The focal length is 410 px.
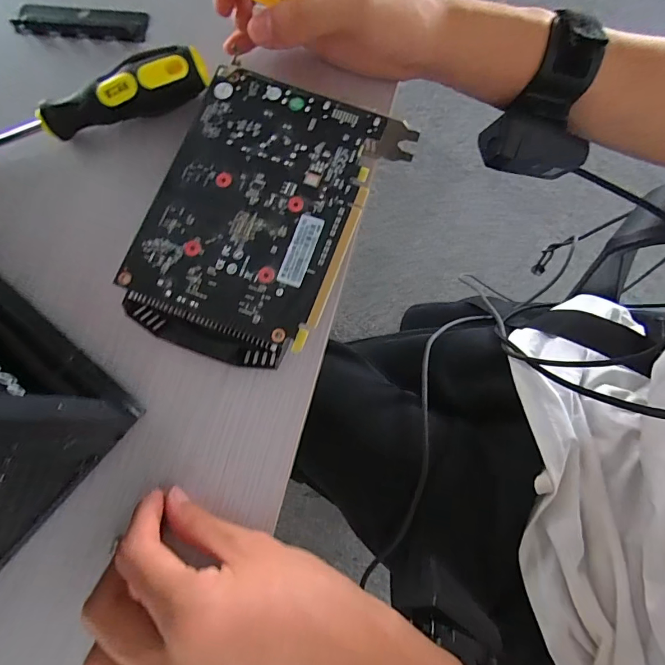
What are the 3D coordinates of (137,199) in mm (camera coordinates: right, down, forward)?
(-133, -91, 281)

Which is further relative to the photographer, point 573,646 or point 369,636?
point 573,646

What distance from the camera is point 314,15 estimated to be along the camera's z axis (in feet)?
0.717

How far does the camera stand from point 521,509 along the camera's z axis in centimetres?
35.1

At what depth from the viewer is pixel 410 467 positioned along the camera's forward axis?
14.69 inches

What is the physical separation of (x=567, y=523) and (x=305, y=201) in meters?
0.301

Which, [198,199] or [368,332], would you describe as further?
[368,332]

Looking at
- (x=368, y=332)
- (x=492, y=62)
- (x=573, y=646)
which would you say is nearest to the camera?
(x=492, y=62)

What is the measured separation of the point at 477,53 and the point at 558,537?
0.343 metres

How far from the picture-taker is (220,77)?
0.243 meters

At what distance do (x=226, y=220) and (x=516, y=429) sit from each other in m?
0.299

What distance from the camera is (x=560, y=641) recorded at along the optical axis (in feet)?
1.014

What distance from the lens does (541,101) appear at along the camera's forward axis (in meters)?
0.273

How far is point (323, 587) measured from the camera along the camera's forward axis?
194 mm

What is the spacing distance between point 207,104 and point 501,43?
0.182m

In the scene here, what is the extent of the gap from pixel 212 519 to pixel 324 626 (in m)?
0.077

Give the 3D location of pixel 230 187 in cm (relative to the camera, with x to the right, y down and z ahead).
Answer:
(-5.7, -8.1, 23.1)

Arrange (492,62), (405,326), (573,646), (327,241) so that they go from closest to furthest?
1. (327,241)
2. (492,62)
3. (573,646)
4. (405,326)

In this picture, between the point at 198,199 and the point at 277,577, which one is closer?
the point at 277,577

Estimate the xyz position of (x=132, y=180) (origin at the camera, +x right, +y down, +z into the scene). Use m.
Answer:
(-0.138, -0.105, 0.283)

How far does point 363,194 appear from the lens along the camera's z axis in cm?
23.0

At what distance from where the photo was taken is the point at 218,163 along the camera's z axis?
0.233 metres

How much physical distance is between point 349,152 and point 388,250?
2.793 feet
